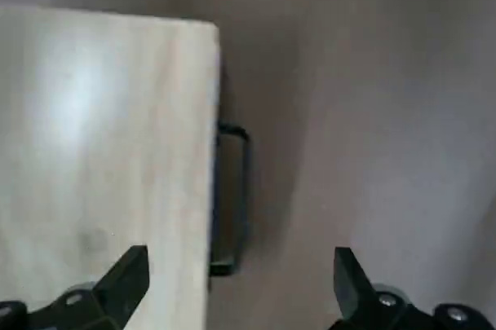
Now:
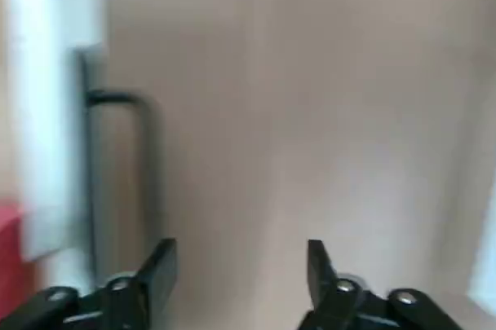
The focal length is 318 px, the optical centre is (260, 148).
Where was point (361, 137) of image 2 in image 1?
[464, 137]
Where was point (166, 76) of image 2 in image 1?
[342, 89]
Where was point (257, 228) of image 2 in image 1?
[382, 189]
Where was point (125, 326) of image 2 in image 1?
on the gripper
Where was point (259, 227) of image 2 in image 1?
[384, 189]
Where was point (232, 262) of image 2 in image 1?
[363, 208]
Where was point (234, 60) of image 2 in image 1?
[386, 80]
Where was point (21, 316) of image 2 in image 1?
on the gripper
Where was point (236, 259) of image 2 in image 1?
[366, 206]
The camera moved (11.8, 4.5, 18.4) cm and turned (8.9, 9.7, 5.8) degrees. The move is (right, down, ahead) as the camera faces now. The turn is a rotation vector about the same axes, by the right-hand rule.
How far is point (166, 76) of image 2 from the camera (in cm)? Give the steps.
Same point in image 1: (342, 89)
Lens distortion: small
Without the rotation = (342, 89) rotated by (-8.9, -9.7, -5.8) degrees = (282, 135)
Shift in x = 282 − 166 = 116 px
Pixels from centre = 282 − 260 = 22 px
Depth = (focal length × move right − pixels from centre × move ahead) / shift = (318 × 11.8 − 22 × 18.4) / 116 = (3752.4 − 404.8) / 116 = 3347.6 / 116 = 28.9 cm
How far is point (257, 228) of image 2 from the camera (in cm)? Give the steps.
Same point in image 1: (382, 189)
Lens distortion: small
Without the rotation = (382, 189) rotated by (-8.9, -9.7, -5.8) degrees = (332, 227)
Shift in x = 332 − 257 = 75 px
Pixels from centre = 332 − 260 = 72 px
Depth = (focal length × move right − pixels from centre × move ahead) / shift = (318 × 11.8 − 72 × 18.4) / 75 = (3752.4 − 1324.8) / 75 = 2427.6 / 75 = 32.4 cm
